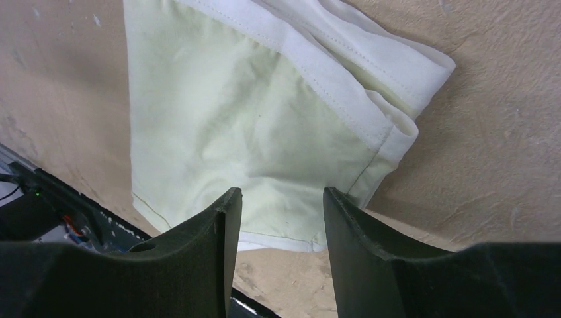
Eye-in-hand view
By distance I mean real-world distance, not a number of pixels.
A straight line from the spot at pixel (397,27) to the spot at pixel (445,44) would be 1.7 cm long.
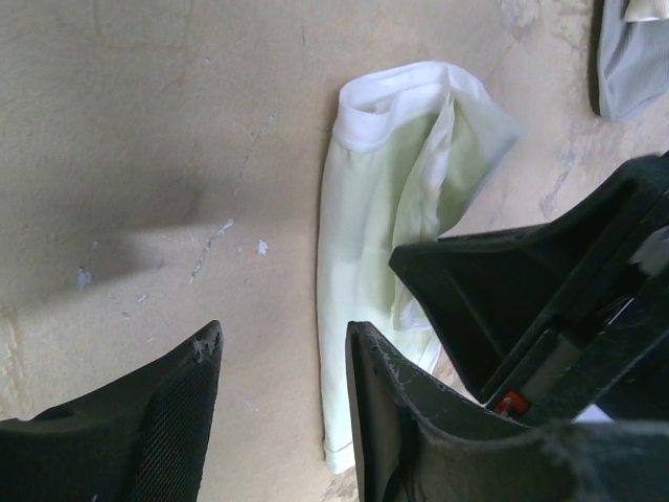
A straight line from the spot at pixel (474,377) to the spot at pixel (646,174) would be 9.2 cm long.
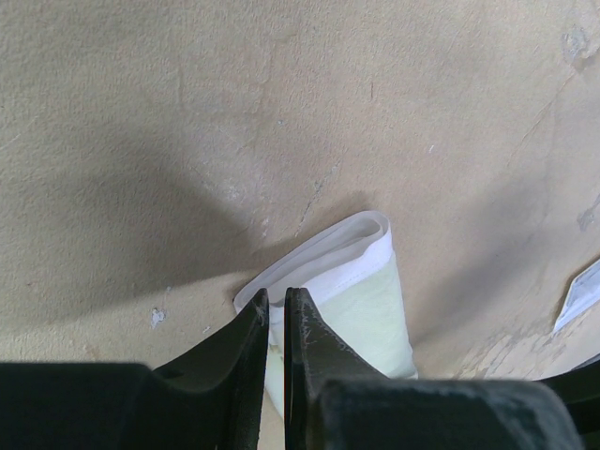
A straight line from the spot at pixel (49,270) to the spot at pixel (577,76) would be 27.2 cm long.
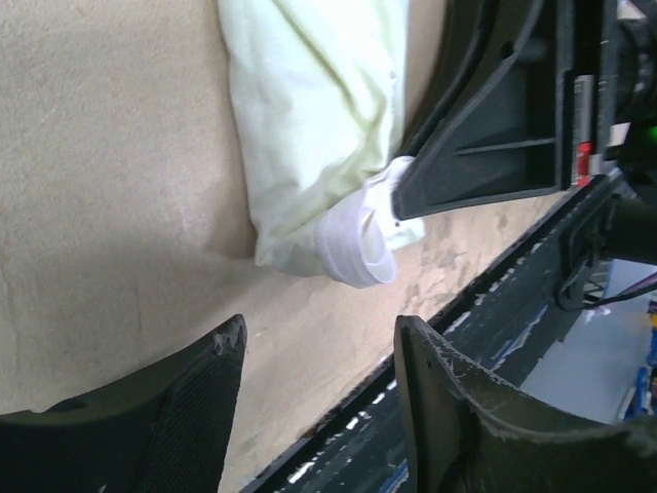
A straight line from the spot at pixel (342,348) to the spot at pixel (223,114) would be 12.2 cm long.
